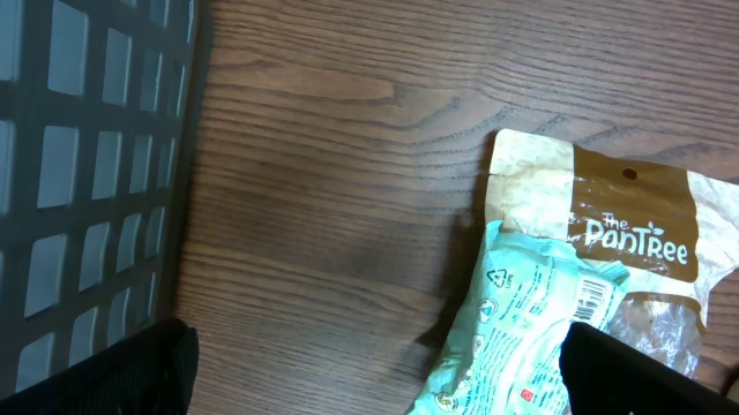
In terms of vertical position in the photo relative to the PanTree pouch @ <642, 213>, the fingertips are further down.
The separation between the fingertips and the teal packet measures 117 mm.
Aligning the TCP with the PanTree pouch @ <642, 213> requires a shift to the right.
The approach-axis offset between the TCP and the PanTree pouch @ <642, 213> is 104 mm.
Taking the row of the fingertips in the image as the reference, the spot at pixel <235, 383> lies below it.
